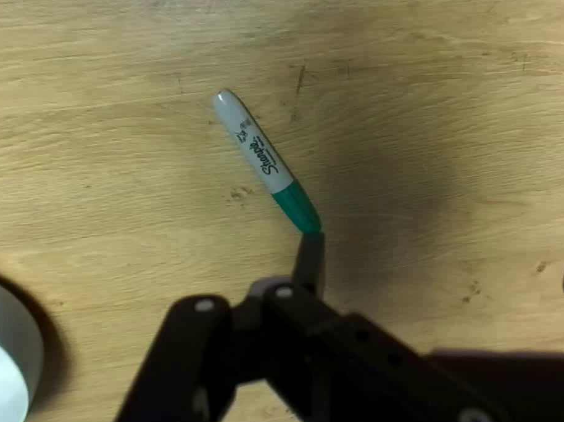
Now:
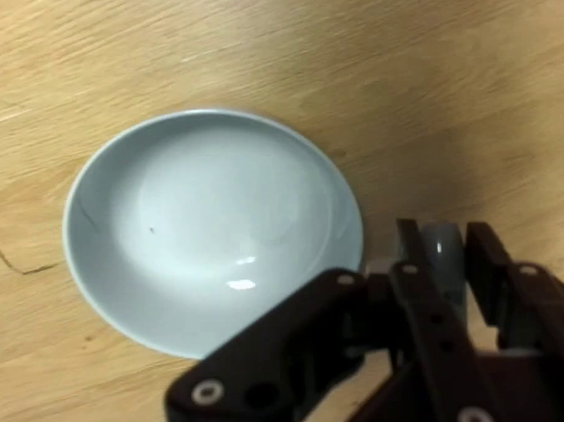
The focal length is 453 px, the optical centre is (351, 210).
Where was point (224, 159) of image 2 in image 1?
out of view
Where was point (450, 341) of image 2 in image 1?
on the gripper
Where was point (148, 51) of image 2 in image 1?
out of view
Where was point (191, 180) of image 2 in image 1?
out of view
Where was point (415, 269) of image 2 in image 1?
on the gripper
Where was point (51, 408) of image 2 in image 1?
out of view
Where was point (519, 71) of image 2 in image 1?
[235, 267]
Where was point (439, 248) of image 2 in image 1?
moved
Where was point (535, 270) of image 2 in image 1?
on the gripper
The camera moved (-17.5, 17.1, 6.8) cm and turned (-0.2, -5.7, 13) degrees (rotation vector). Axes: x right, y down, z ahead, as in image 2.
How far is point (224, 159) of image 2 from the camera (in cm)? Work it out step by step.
In image 1: out of view, so can't triangulate
Depth ≈ 32.4 cm
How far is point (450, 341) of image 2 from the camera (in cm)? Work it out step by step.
In image 1: it moves with the camera, so can't triangulate
Depth ≈ 9.1 cm
